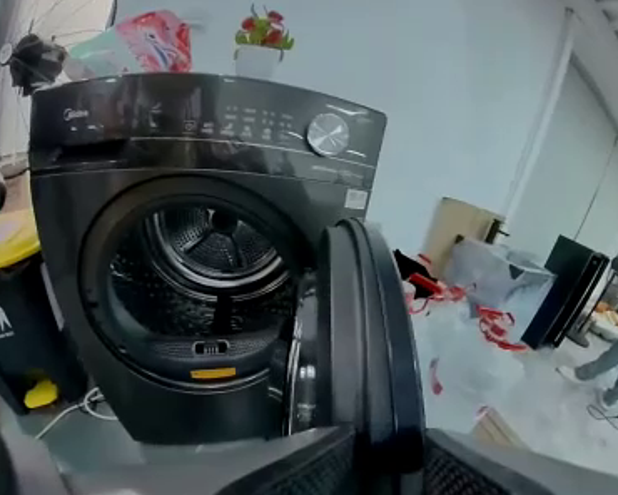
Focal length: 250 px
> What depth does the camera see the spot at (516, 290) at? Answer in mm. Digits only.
977
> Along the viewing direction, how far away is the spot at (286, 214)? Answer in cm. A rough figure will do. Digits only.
43
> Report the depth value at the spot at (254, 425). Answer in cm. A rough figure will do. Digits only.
56
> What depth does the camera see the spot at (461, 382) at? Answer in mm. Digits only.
535
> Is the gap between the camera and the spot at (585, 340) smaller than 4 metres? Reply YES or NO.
YES
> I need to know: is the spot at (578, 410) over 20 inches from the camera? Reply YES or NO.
YES
